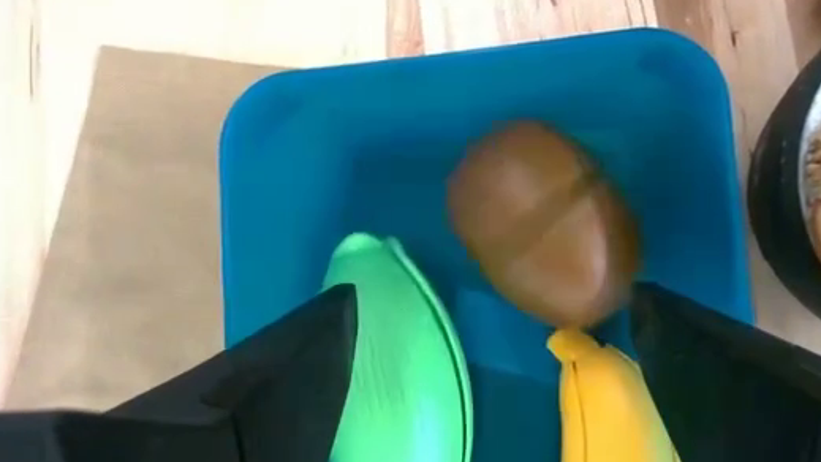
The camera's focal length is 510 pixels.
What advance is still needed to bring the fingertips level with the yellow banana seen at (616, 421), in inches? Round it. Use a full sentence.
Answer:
The fingertips would draw even with the yellow banana seen at (616, 421) after a forward move of 1in.
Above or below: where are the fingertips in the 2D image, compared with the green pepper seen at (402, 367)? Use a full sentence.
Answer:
In the 2D image, the fingertips are above the green pepper seen at (402, 367).
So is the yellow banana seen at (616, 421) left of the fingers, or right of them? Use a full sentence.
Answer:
The yellow banana seen at (616, 421) lies to the gripper's right.
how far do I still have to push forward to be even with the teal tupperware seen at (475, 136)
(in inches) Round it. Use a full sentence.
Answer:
The axial distance from the jaws to the teal tupperware seen at (475, 136) is 3in.
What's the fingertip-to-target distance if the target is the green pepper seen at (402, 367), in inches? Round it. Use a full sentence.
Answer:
Measured from the fingertips, the green pepper seen at (402, 367) is 2in away.
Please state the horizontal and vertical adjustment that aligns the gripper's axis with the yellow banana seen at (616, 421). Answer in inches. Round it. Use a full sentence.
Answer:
In the gripper's own frame, pointing the fingers straight at the yellow banana seen at (616, 421) calls for a shift of 1in to the right and 2in down.
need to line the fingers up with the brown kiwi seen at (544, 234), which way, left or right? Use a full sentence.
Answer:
To grasp the brown kiwi seen at (544, 234), the jaws have to slide right.
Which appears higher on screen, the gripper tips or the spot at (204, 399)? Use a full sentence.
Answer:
In the shot, the gripper tips appear higher than the spot at (204, 399).
